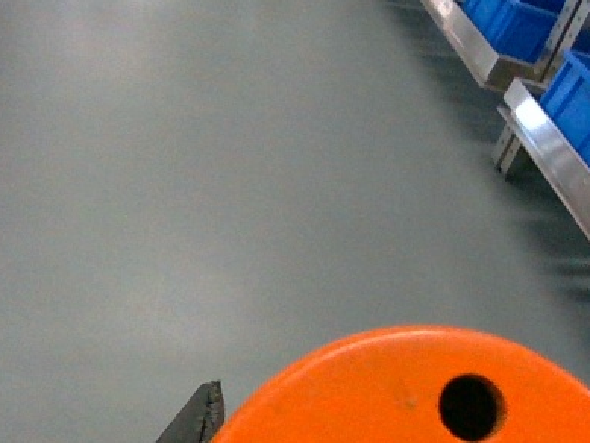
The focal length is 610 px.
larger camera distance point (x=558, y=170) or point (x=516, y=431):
Point (x=558, y=170)
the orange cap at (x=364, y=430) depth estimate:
7 cm
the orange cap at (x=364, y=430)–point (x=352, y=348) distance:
1 cm
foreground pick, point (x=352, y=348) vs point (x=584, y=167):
Point (x=352, y=348)
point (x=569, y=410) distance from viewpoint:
7 cm
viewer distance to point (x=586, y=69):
154 cm
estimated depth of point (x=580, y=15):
173 cm
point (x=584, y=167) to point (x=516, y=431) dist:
156 cm
